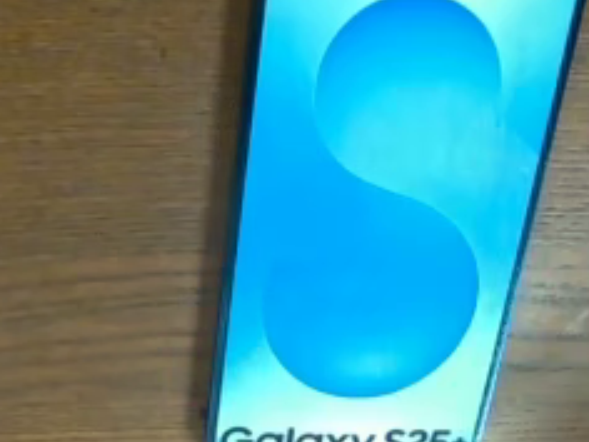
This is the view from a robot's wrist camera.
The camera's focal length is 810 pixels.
Query: Which is at a greater distance from the camera, pixel (457, 28) or pixel (510, 373)?
[A] pixel (510, 373)
[B] pixel (457, 28)
Result: A
Query: Quick check: how far is pixel (136, 166) from pixel (51, 41)?
[A] 3.4 cm
[B] 1.9 cm
[C] 1.0 cm
Result: A
Query: What's the depth to pixel (136, 166)?
[A] 11.5 cm
[B] 19.1 cm
Result: B
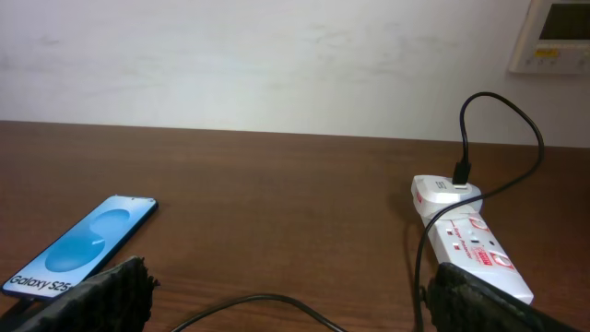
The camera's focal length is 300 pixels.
Query: Which is at a greater distance from the camera, pixel (331, 220) or pixel (95, 314)?
[A] pixel (331, 220)
[B] pixel (95, 314)
Result: A
Query: Quick check: how far is pixel (89, 57) from pixel (520, 19)?
[A] 46.8 cm
[B] 79.4 cm
[C] 27.6 cm
Result: B
Query: What's the depth to pixel (89, 57)?
[A] 122.7 cm
[B] 513.8 cm
[C] 59.9 cm
[D] 251.1 cm
Result: C
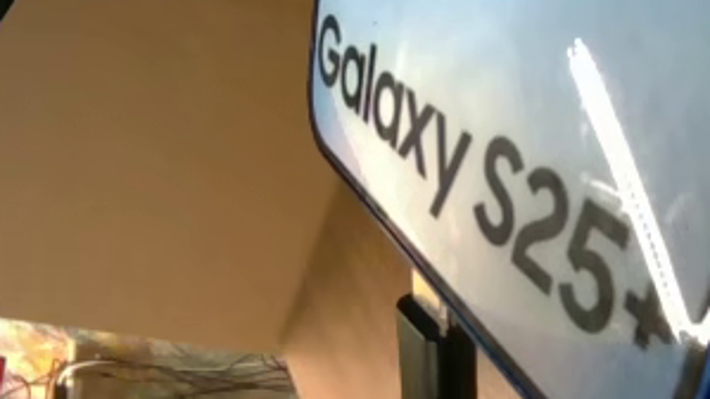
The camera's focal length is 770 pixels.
Query: Which is at a greater distance from the camera, pixel (298, 119) or pixel (129, 383)?
[A] pixel (129, 383)
[B] pixel (298, 119)
Result: A
Query: Quick check: how far is pixel (129, 383) from pixel (13, 262)?
[A] 166.4 cm
[B] 288.4 cm
Result: A
Query: What's the depth to pixel (119, 169)?
[A] 77.6 cm
[B] 268.4 cm
[C] 117.3 cm
[D] 177.4 cm
Result: A
